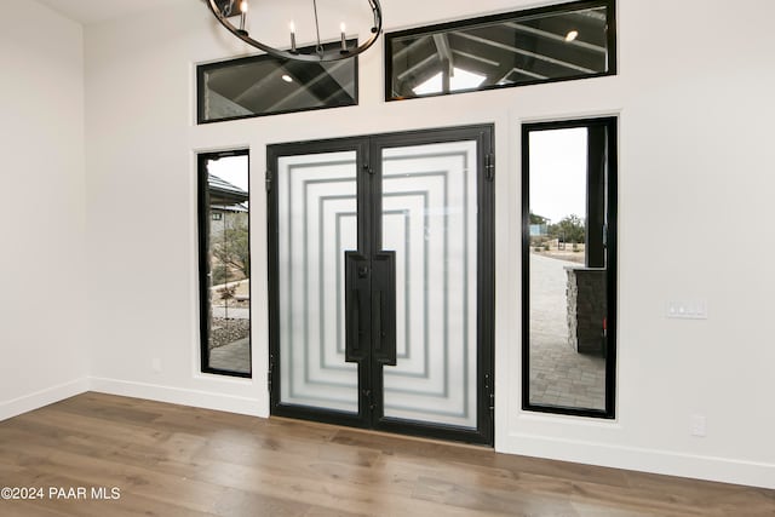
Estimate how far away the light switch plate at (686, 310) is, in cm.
243.0
